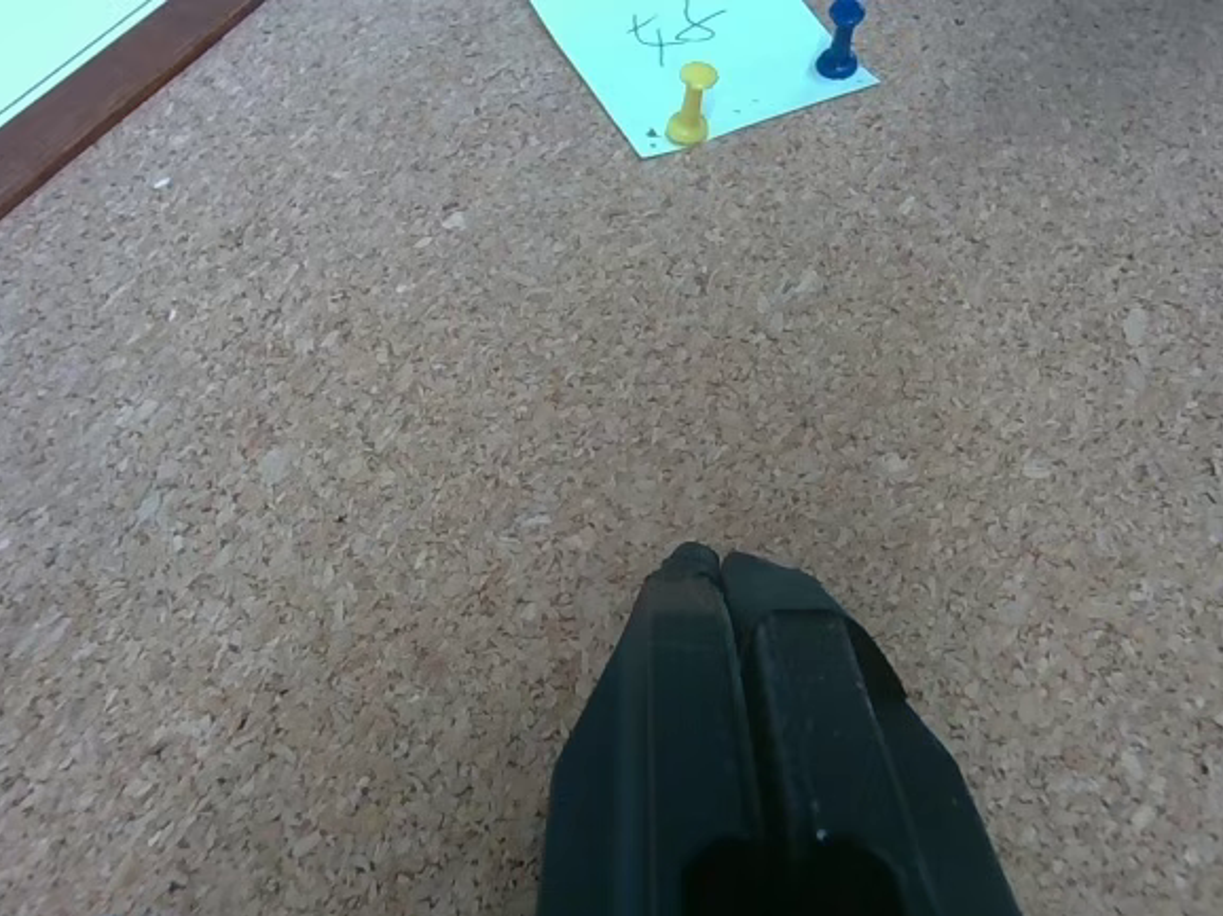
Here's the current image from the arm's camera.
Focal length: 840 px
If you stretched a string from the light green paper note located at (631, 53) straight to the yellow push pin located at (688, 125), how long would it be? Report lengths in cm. 2.7
